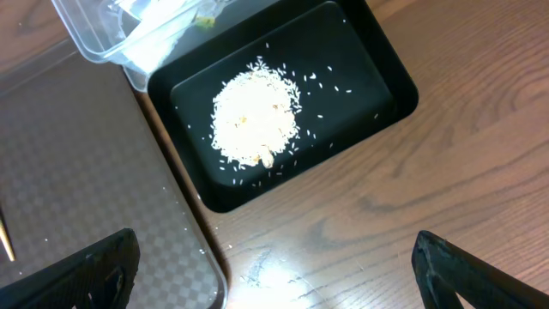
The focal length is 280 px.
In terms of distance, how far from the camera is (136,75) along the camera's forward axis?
0.36 m

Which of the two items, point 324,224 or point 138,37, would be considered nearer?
point 138,37

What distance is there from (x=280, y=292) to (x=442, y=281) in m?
0.30

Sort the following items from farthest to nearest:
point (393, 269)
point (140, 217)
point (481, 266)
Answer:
1. point (140, 217)
2. point (393, 269)
3. point (481, 266)

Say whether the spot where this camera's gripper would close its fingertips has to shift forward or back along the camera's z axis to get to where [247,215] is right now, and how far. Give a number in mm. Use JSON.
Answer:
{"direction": "forward", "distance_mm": 255}

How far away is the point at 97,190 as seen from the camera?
36.4cm

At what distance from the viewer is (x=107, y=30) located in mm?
321

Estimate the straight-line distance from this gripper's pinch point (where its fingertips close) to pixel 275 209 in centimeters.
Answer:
25.5

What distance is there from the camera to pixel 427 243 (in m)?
0.09

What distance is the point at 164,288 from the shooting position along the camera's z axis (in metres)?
0.35

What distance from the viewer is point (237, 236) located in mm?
350

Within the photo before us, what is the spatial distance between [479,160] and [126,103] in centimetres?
44.9

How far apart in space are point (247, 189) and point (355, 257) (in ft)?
0.51

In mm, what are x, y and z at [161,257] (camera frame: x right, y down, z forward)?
(-142, 134, 355)

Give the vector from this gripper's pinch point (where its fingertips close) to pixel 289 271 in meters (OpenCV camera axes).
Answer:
(0.022, 0.112, 0.249)

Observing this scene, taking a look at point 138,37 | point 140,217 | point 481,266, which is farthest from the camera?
point 140,217

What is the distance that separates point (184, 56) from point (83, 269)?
31.2 cm

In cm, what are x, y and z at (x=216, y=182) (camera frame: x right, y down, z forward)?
(-7.0, 3.7, 35.4)

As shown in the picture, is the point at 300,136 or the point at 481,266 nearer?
the point at 481,266

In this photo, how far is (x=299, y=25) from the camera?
354 millimetres

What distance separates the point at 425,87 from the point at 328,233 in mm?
215

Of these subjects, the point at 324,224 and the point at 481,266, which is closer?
the point at 481,266

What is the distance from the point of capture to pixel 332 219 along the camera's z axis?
13.47 inches

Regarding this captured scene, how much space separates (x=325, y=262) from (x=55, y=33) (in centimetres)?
46.9

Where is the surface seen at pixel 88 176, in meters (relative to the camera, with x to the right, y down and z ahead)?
(-0.243, 0.031, 0.365)

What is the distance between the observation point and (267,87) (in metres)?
0.35

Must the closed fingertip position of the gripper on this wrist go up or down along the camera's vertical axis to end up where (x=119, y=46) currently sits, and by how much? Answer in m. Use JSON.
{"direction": "up", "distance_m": 0.138}
